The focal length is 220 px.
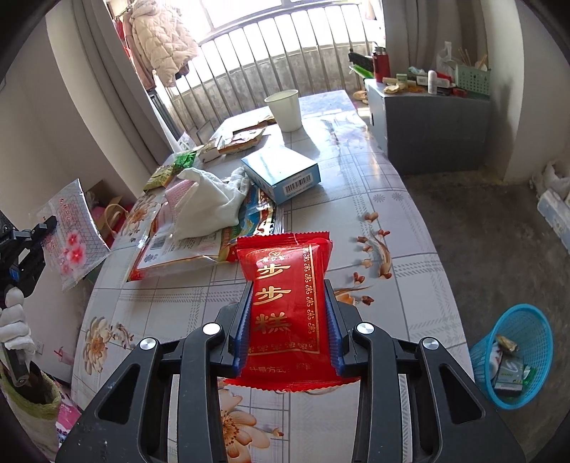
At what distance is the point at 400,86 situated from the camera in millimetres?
651

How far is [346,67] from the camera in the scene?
1527 millimetres

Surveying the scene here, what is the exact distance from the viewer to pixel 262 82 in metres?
1.72

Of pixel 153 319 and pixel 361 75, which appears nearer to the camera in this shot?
pixel 153 319

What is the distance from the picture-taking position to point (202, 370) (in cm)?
5.4

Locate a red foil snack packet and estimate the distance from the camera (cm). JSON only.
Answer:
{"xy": [285, 306], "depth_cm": 9.7}

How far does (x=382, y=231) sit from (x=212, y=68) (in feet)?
7.48

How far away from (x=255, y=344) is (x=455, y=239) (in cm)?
84.5

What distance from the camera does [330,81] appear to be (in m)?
1.67

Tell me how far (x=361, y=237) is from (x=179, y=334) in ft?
0.75

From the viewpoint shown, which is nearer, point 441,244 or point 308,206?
point 308,206

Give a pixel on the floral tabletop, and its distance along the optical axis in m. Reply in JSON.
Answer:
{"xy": [403, 228], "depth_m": 0.213}

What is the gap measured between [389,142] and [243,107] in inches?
67.93

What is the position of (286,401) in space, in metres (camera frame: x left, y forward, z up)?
(0.004, 0.140, -0.137)

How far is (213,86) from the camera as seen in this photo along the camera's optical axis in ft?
5.71

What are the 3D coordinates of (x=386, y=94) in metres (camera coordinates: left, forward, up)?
(-0.370, 0.665, 0.541)

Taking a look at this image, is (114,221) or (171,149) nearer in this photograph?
(114,221)

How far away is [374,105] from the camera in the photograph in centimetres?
83.8

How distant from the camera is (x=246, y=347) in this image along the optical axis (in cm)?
8.1
